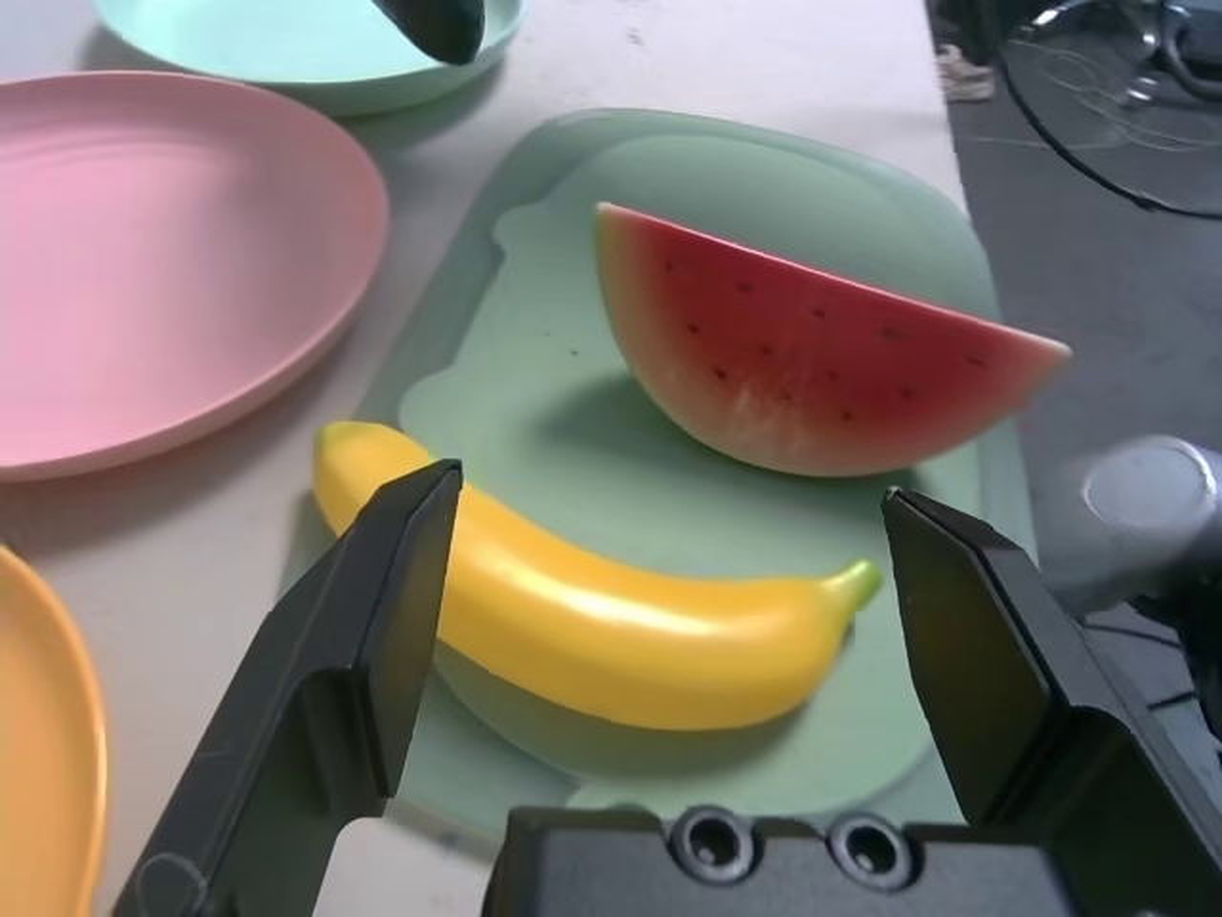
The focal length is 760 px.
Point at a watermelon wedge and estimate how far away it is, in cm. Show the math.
Position in the image: (799, 371)
Opposite edges: (608, 311), (986, 427)
Size in pixels = sqrt((986 - 608)^2 + (427 - 311)^2) = 395 px
True size ≈ 11.1 cm
Depth = focal length * true size / size in pixels = 760 * 11.1 / 395 = 21.4 cm
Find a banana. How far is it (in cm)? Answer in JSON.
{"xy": [617, 640], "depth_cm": 16.7}
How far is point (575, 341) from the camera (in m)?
0.268
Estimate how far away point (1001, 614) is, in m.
0.089
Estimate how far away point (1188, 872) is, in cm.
6.7
